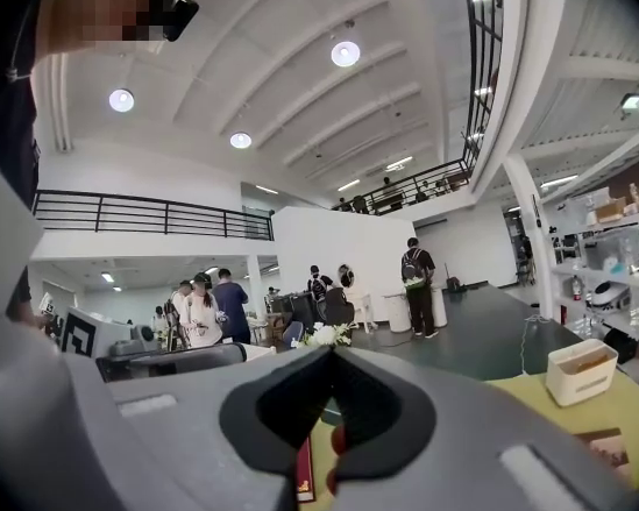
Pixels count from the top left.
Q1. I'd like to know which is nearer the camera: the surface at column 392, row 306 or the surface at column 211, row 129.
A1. surface at column 392, row 306

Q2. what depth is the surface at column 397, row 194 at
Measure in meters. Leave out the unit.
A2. 4.96

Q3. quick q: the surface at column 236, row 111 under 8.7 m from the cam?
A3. Yes

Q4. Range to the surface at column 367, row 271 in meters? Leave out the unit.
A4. 3.76

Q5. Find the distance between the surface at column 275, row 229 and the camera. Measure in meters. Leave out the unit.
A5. 5.38

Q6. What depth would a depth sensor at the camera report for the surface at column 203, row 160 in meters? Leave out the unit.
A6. 4.31

